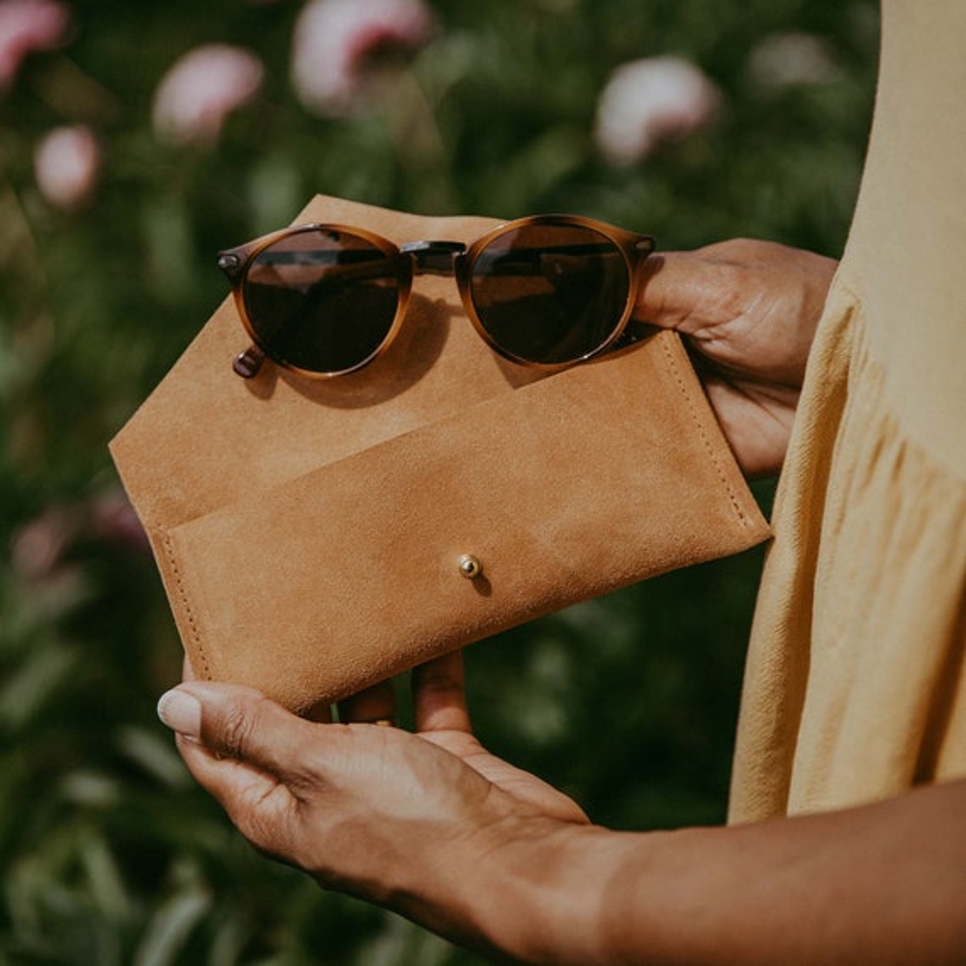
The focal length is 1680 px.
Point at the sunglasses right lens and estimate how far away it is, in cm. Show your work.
Pixel: (322, 299)
Opposite edges: (246, 305), (399, 294)
Apparent size = √((399 - 246)² + (305 - 294)²) = 153 px
True size ≈ 4.9 cm
Distance from the camera = focal length × true size / apparent size = 1680 × 4.9 / 153 = 53.8 cm
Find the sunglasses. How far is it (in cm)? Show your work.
Pixel: (494, 280)
Opposite edges: (236, 300), (639, 277)
Apparent size = √((639 - 236)² + (300 - 277)²) = 404 px
True size ≈ 12.9 cm
Distance from the camera = focal length × true size / apparent size = 1680 × 12.9 / 404 = 53.6 cm
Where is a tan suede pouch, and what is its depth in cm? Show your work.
Pixel: (417, 492)
Opposite edges: (148, 522), (727, 451)
Apparent size = √((727 - 148)² + (522 - 451)²) = 583 px
True size ≈ 18.1 cm
Distance from the camera = focal length × true size / apparent size = 1680 × 18.1 / 583 = 52.2 cm
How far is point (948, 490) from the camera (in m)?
0.43
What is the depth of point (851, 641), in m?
0.46
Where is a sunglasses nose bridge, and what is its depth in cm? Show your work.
Pixel: (433, 256)
Opposite edges: (400, 249), (460, 255)
Apparent size = √((460 - 400)² + (255 - 249)²) = 60 px
True size ≈ 1.9 cm
Distance from the camera = focal length × true size / apparent size = 1680 × 1.9 / 60 = 53.2 cm
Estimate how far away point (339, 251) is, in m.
0.54
